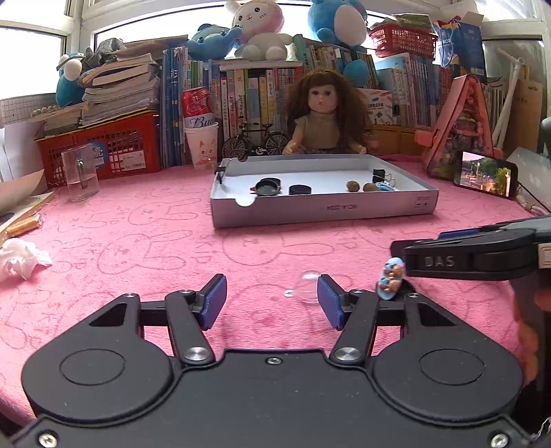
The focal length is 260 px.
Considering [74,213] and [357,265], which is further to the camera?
[74,213]

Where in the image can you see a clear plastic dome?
[308,286]

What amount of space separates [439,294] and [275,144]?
52.2 cm

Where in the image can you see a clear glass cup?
[80, 172]

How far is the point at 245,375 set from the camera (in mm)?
52

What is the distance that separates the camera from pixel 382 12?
24.54 inches

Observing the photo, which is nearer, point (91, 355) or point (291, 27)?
point (91, 355)

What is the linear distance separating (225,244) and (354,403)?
22.5 centimetres

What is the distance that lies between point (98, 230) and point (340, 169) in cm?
44.5

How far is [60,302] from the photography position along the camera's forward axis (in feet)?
0.52

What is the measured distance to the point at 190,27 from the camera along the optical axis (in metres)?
0.63

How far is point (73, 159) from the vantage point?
378 millimetres

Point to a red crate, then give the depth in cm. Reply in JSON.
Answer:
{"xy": [114, 148], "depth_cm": 53.3}

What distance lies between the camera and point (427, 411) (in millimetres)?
34

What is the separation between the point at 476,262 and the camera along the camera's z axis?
0.347ft

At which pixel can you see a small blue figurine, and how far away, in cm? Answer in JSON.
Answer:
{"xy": [391, 279], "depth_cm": 17.5}

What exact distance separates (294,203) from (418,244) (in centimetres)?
15.3

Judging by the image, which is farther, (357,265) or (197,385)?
(357,265)

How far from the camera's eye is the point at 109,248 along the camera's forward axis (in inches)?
9.65

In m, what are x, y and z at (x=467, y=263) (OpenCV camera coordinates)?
(0.108, 0.026, 0.111)

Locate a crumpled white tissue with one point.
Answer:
(21, 260)

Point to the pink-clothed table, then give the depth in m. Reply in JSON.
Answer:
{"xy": [145, 234], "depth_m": 0.277}

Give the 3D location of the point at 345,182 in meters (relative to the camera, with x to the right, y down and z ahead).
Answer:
(0.125, -0.061, 0.435)
